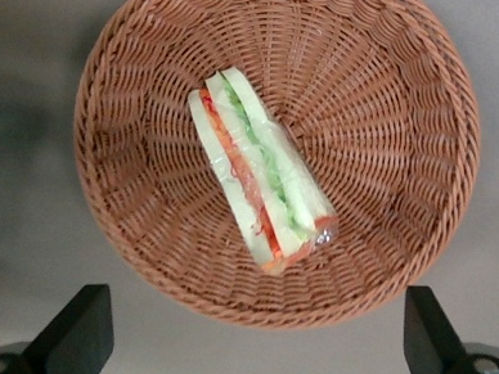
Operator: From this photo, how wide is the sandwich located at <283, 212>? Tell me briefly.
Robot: Roughly 5.8 cm.
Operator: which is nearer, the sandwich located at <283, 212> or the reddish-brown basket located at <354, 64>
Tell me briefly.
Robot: The sandwich, I think.
